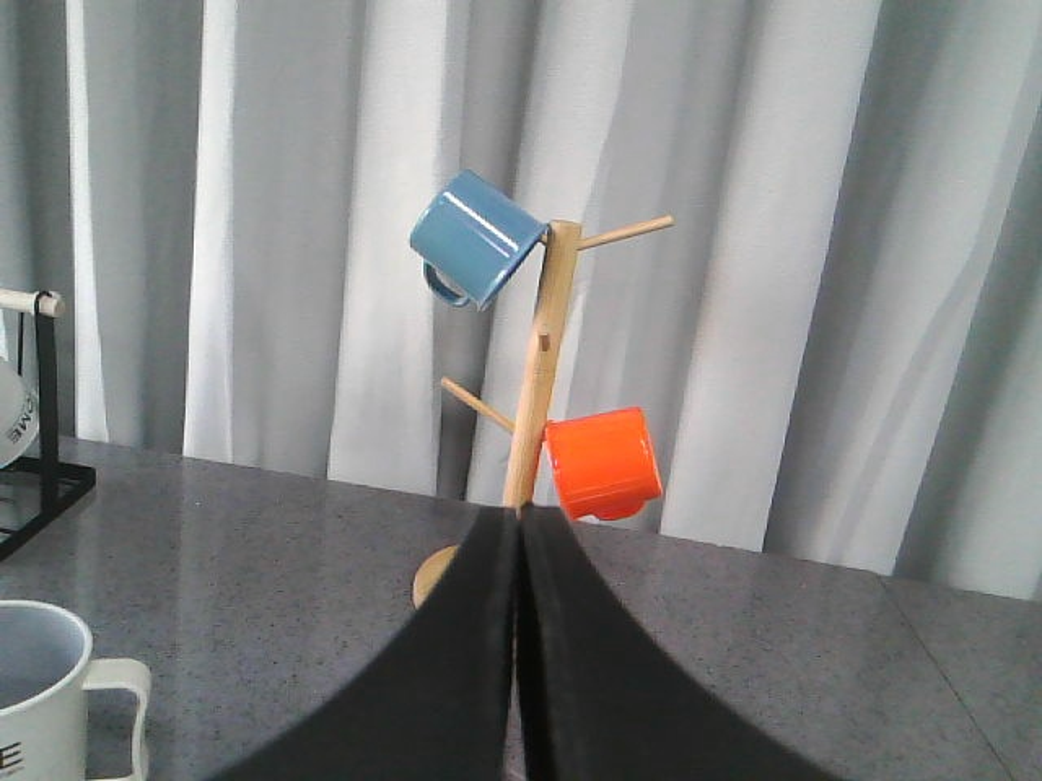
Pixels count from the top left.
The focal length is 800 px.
### Would a 100 millimetres slot accommodate the cup at (472, 236) widthwise?
Yep

### what depth is the cup at (472, 236) at
In mm, please. A rough figure will do. Write numbers in words.
Five hundred five millimetres

